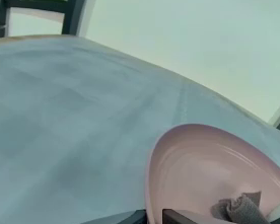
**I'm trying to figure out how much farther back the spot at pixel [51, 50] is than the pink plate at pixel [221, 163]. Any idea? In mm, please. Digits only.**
217

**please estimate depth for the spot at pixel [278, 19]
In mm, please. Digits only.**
645

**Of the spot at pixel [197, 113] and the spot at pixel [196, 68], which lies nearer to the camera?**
spot at pixel [197, 113]

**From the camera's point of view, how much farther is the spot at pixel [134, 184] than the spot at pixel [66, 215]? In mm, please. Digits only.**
39

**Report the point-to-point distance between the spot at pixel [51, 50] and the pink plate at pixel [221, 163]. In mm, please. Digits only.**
490

